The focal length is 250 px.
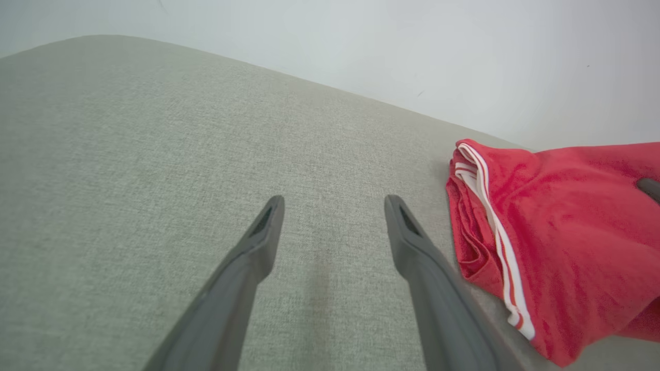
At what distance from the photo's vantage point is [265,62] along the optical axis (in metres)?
0.513

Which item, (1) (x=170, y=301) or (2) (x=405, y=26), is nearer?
(1) (x=170, y=301)

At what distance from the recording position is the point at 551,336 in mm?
156

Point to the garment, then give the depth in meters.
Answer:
(558, 227), 0.185 meters

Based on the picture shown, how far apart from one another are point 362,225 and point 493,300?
0.108 meters

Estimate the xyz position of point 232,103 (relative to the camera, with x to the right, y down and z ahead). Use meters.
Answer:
(-0.096, -0.080, 0.243)

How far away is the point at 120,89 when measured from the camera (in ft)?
0.695

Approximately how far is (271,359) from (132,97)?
23.1 centimetres

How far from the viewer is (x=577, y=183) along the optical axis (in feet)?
0.692

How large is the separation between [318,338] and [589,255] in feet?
0.631

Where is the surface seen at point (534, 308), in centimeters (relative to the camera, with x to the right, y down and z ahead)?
(13.8, 8.3, 16.6)

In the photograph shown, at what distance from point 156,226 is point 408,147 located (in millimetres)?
244

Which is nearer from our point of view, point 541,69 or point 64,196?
point 64,196

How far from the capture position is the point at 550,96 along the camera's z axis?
589mm

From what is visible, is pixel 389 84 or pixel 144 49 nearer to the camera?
pixel 144 49

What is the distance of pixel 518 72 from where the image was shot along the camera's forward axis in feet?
1.803

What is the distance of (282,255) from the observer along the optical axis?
14.9 cm

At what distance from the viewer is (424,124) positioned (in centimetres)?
36.8
